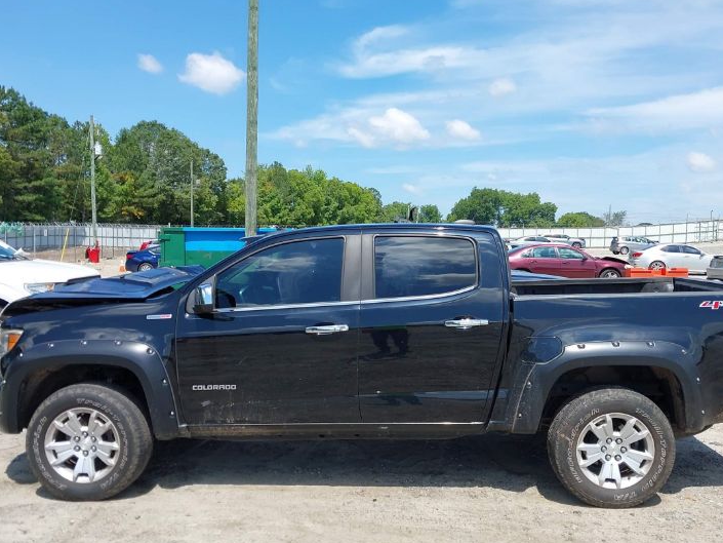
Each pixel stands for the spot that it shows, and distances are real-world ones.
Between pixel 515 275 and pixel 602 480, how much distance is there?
3016 millimetres

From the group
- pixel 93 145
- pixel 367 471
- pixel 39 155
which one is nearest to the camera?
pixel 367 471

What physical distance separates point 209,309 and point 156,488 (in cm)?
145

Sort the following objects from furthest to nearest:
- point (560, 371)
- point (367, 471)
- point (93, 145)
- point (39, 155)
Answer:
point (39, 155) > point (93, 145) > point (367, 471) > point (560, 371)

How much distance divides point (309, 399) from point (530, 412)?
1.49 meters

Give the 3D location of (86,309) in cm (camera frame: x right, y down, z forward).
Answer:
(-189, 26, 455)

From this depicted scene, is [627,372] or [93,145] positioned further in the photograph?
[93,145]

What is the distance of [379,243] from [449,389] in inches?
44.0

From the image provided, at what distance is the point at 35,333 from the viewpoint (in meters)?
4.52

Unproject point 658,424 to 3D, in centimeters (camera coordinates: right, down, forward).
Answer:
(198, 102, 427)

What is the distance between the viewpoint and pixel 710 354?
14.0 feet

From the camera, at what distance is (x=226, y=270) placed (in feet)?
14.9

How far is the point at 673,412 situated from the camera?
14.9ft

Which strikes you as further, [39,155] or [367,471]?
[39,155]

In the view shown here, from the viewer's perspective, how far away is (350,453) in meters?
5.47

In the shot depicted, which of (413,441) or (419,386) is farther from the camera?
(413,441)

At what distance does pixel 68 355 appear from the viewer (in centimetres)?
442

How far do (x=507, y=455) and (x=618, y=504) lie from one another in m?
1.22

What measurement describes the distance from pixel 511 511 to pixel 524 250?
748 inches

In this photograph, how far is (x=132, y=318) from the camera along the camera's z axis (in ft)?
14.7

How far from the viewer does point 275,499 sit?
4.54 metres

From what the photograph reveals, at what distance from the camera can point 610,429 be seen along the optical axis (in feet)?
14.3

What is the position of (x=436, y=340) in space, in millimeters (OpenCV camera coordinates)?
(503, 461, 4356)
